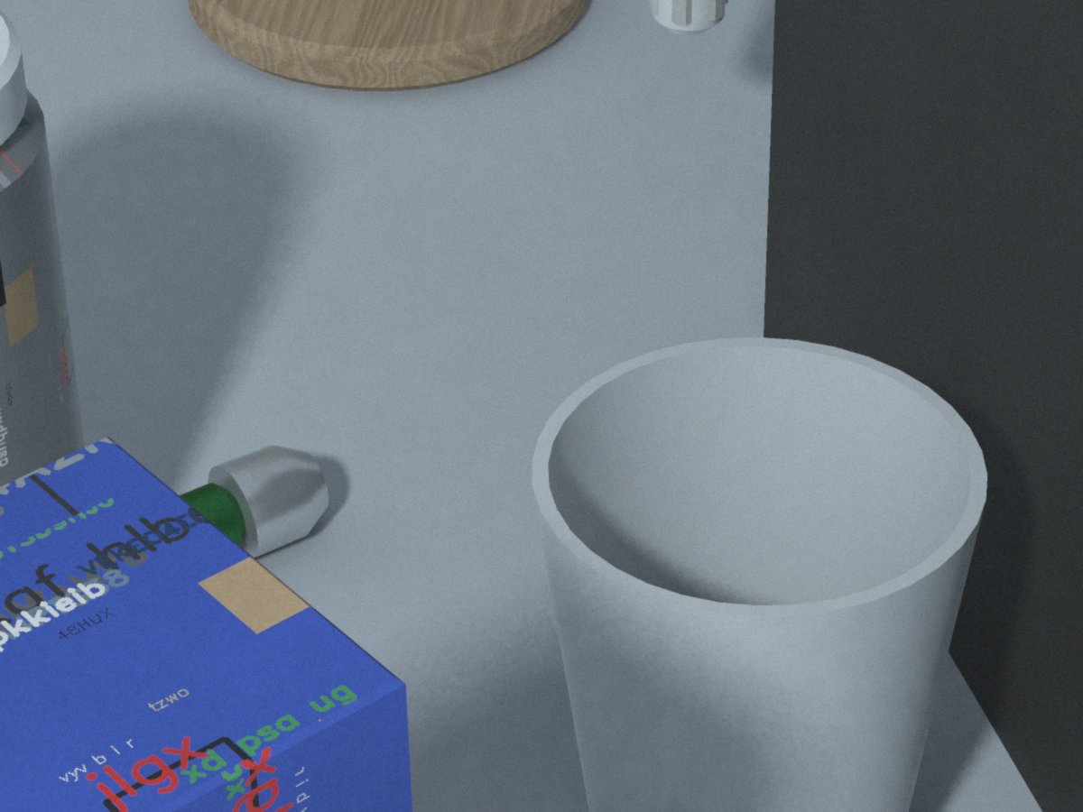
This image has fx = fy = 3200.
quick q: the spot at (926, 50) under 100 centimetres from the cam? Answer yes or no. yes
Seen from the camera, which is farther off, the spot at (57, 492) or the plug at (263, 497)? the plug at (263, 497)
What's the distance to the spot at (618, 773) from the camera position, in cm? 60.0 centimetres
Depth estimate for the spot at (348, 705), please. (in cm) 35.3 centimetres
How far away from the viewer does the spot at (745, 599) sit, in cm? 64.6 centimetres
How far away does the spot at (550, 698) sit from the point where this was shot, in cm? 69.1 centimetres
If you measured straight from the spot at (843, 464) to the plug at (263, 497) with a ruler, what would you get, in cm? 15.3 centimetres
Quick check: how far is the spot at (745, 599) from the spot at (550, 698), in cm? 6.4 centimetres
